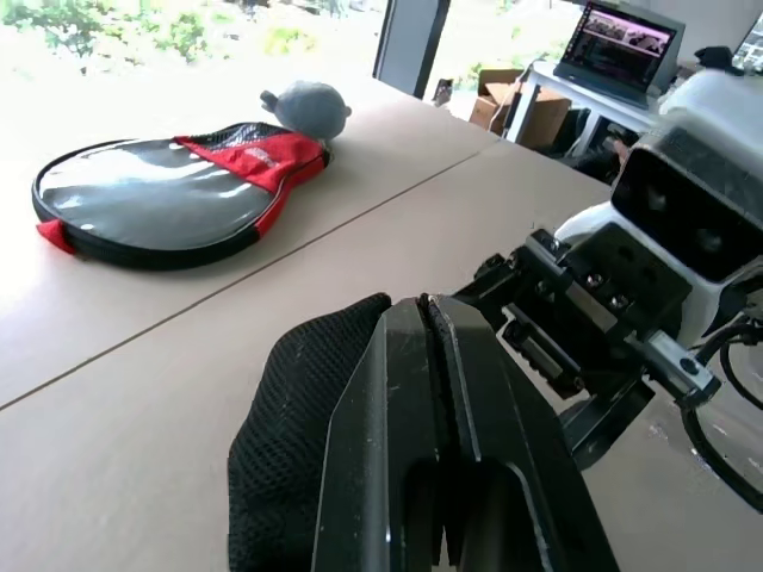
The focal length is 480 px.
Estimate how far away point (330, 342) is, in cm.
12.6
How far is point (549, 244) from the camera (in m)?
0.17
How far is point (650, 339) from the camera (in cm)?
15.2
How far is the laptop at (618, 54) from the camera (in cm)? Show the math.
Actual size ~ 24.1 cm
Opposite edges: (573, 37), (658, 69)
Size in pixels = sqrt((658 - 573)**2 + (69 - 37)**2) = 91 px
Depth = focal length * actual size / size in pixels = 480 * 24.1 / 91 = 127.1 cm
